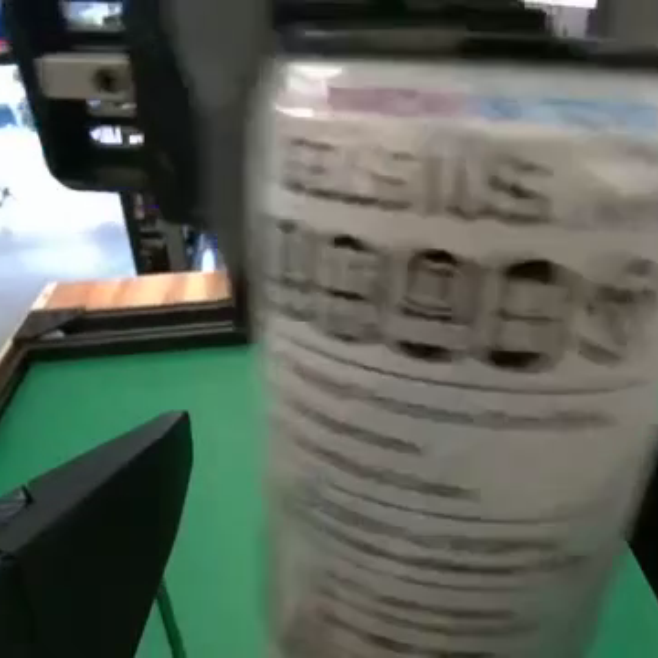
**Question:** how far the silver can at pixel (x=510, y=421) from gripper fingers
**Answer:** approximately 0.046 meters

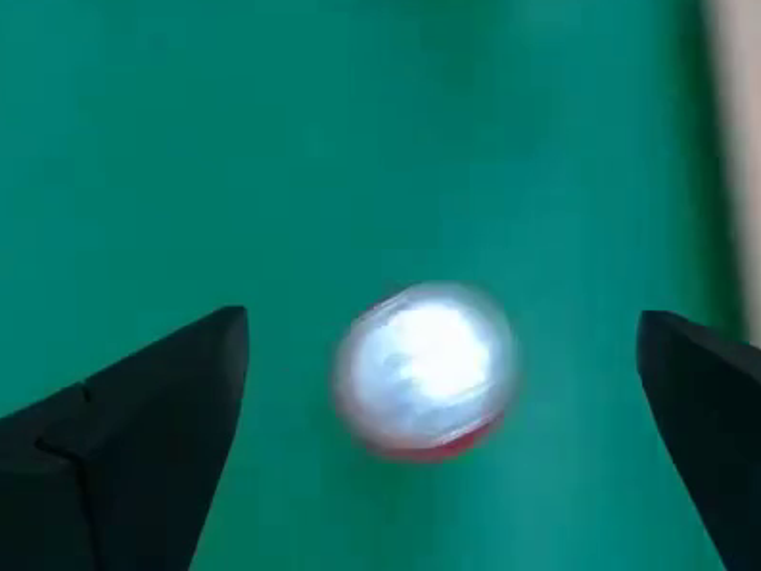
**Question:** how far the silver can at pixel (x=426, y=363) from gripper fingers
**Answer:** approximately 0.089 meters

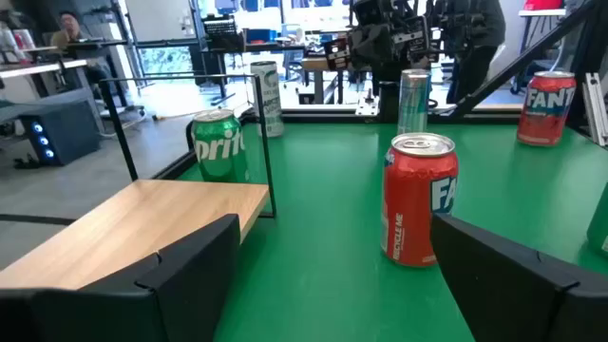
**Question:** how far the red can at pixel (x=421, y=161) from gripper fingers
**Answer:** approximately 0.191 meters

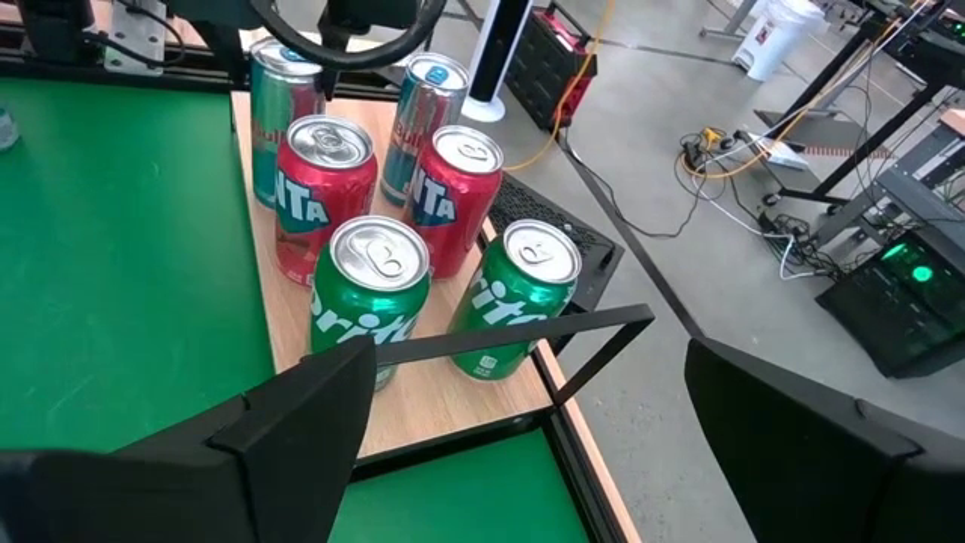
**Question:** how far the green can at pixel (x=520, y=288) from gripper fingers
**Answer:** approximately 0.189 meters

